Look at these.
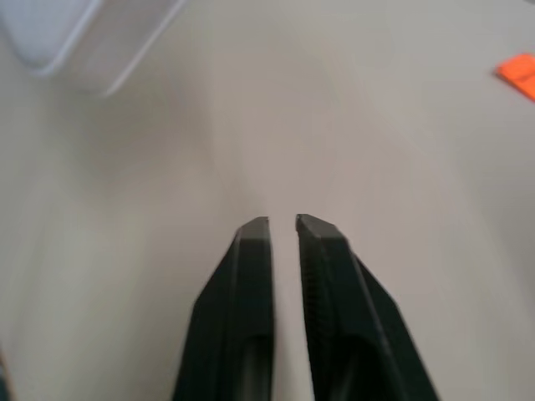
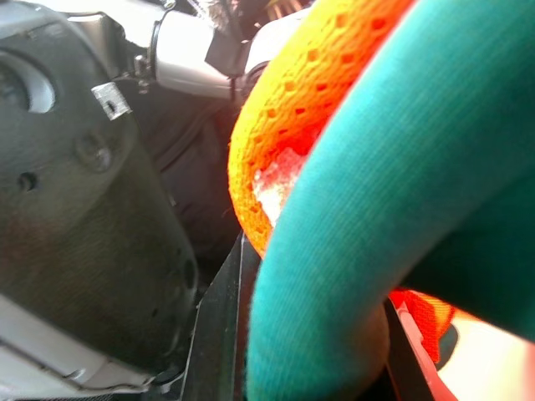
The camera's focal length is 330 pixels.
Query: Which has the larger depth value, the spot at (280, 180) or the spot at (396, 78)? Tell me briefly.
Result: I'd go with the spot at (280, 180).
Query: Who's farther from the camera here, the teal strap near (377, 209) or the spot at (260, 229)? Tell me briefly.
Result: The spot at (260, 229).
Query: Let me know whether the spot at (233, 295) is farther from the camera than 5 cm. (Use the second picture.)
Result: Yes.
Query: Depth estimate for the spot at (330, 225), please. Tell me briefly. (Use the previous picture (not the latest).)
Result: It's 8.6 cm away.
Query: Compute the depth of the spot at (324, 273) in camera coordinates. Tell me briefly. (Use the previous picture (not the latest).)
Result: Approximately 6.6 cm.
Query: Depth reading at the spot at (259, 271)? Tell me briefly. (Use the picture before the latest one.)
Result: About 6.5 cm.
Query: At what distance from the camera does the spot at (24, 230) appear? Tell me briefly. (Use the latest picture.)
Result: The camera is 15.6 cm from the spot at (24, 230).
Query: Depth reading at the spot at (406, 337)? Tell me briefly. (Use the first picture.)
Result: Roughly 6.1 cm.
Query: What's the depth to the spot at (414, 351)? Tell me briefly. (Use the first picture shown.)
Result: It's roughly 6.0 cm from the lens.
